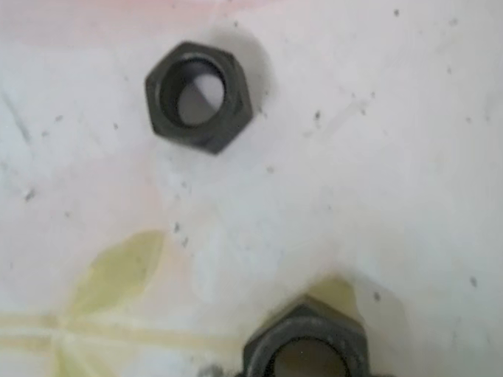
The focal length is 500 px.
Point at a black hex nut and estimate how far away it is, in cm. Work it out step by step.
Position in the image: (194, 60)
Edge pixels: (146, 80), (253, 112)
Span in the image = √((253 - 146)² + (112 - 80)²) = 112 px
Real span ≈ 2.5 cm
Depth = focal length · real span / span in the image = 500 · 2.5 / 112 = 11.2 cm
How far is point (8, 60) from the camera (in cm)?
12.7
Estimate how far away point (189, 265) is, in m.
0.111
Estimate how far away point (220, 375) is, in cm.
10.5
